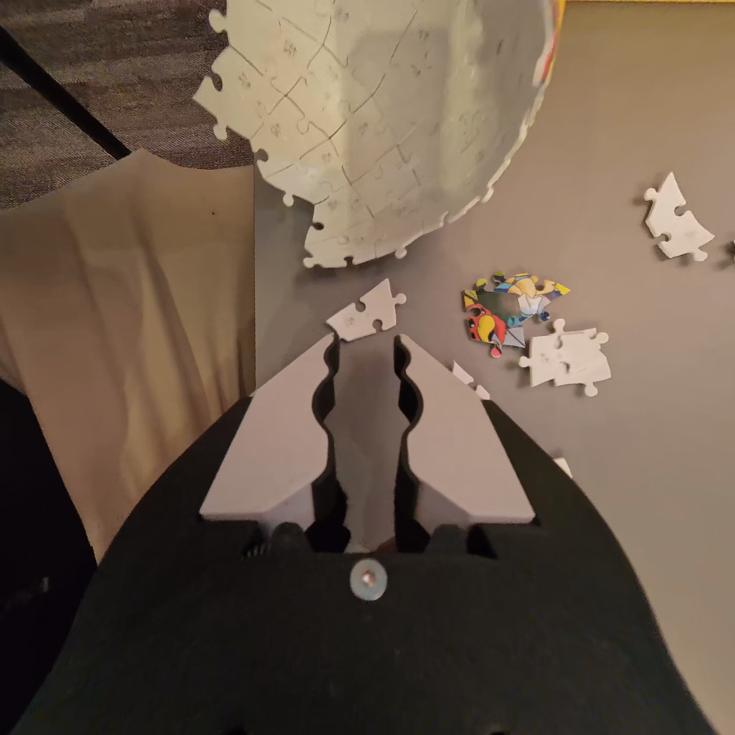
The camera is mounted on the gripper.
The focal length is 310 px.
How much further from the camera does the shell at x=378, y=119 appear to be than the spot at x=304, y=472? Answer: 8.2 centimetres.
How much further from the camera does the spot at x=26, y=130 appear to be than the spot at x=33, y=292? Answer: 77.6 centimetres.
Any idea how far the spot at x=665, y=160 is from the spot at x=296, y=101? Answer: 19.6 centimetres.
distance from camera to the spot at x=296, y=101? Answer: 14.7 centimetres.
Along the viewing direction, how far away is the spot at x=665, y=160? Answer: 16.6 centimetres.
